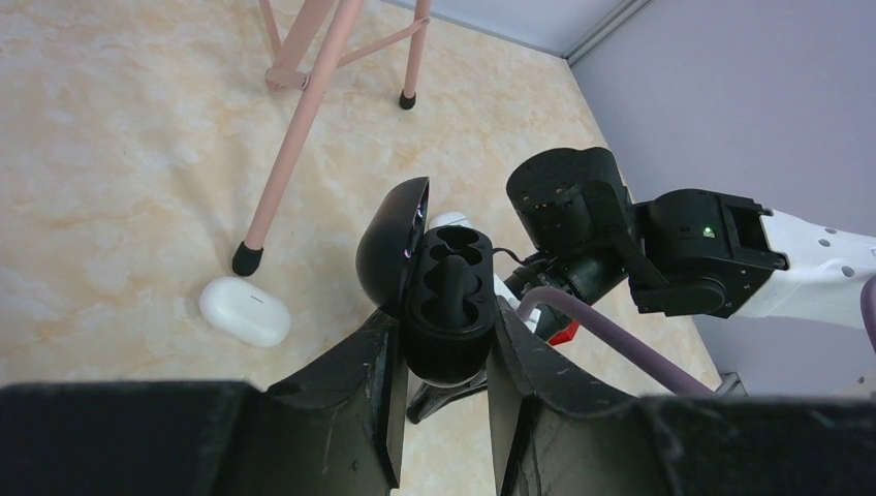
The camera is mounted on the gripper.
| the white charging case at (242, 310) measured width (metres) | 0.038 |
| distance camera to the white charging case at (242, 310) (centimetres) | 32.1 |
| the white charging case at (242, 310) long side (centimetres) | 6.5 |
